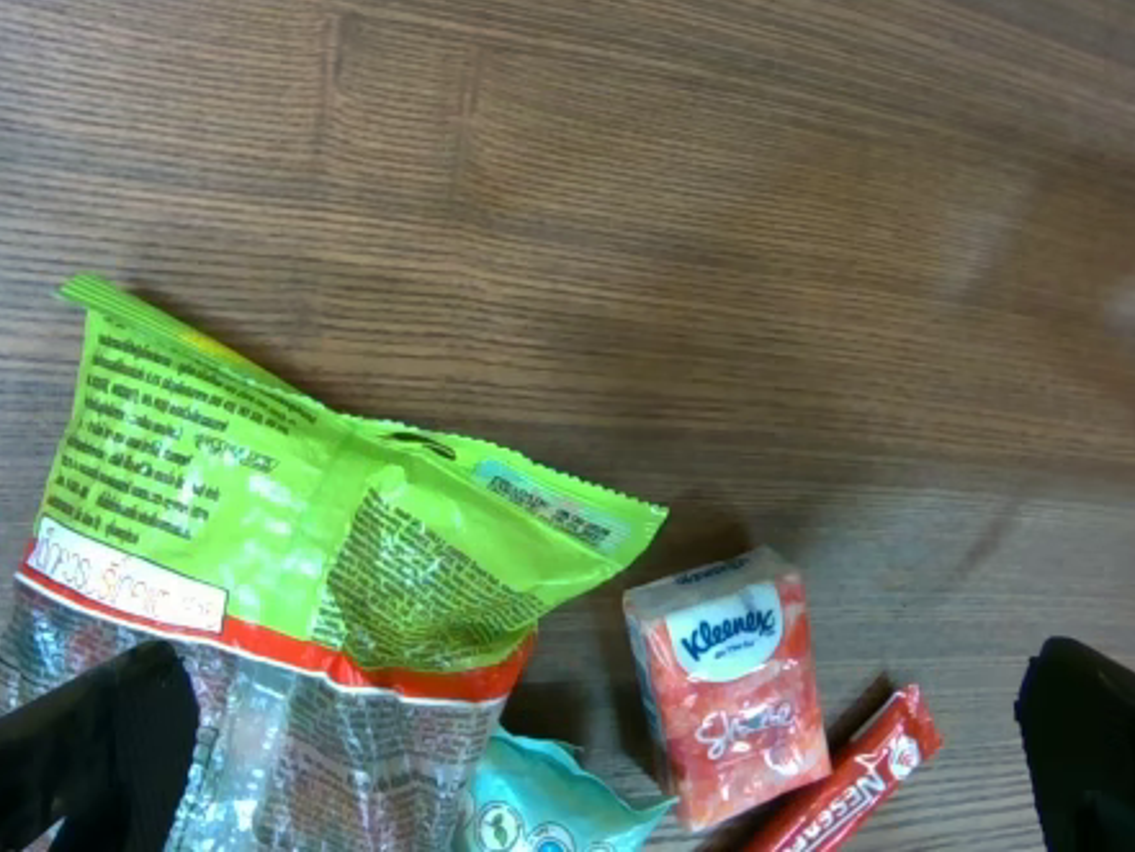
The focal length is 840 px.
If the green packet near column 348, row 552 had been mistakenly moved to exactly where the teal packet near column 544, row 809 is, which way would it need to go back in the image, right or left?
Left
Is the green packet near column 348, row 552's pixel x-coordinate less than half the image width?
Yes
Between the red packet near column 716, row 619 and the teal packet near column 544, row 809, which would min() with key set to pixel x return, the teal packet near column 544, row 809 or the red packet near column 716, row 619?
The teal packet
